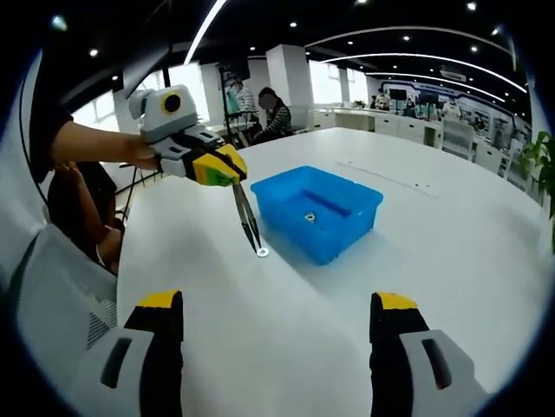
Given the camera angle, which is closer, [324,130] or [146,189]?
[146,189]

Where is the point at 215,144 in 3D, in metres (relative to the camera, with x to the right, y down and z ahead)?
(-0.069, -0.074, 0.183)

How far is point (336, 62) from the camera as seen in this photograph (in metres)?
4.176

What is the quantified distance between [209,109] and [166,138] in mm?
4443

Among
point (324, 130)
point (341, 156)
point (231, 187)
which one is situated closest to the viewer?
point (231, 187)

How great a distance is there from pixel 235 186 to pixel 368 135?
2.999ft

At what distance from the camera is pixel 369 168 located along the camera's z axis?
427 mm

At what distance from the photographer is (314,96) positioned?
4.372 meters

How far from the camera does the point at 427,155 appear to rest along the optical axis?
1.682 ft

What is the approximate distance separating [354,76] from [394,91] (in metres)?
2.095

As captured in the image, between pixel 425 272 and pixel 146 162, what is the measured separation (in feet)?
1.267

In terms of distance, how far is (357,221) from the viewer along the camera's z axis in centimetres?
19.4

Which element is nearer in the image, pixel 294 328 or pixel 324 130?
pixel 294 328

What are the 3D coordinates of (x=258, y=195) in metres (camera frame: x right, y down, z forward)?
(-0.029, -0.024, 0.272)

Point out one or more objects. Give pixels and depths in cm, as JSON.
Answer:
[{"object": "tweezers", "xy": [245, 216], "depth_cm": 18.0}, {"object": "washer", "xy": [262, 251], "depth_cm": 23.4}]

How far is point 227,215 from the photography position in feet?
1.043

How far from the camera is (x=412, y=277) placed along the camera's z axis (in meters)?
0.157

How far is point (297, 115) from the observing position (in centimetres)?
218.2
